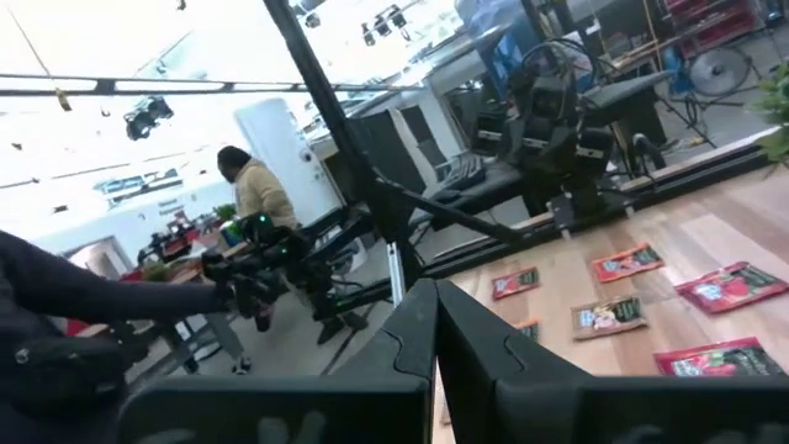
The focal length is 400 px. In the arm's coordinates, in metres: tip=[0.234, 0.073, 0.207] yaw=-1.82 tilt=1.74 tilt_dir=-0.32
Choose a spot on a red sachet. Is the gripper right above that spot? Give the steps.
Red sachet: pixel (737, 284)
Spot straight below the gripper: below the picture
Error right in the picture ≈ 0.264 m
Error up in the picture ≈ 0.273 m
Picture right, in the arm's axes = (cos(yaw), sin(yaw)) = (cos(-1.82), sin(-1.82)) = (-0.247, -0.969)
Picture up, in the arm's axes = (-sin(yaw), cos(yaw)) = (0.969, -0.247)
Move = error right × picture right + error up × picture up = 0.264 × (-0.247, -0.969) + 0.273 × (0.969, -0.247) = (0.199, -0.323) m
Target = tip + move = (0.234, 0.073) + (0.199, -0.323) = (0.433, -0.250) m
Length of the move = √(0.199² + (-0.323)²) = 0.379 m
Lined up (within 0.02 m)? 0.379 ≥ 0.02, so no
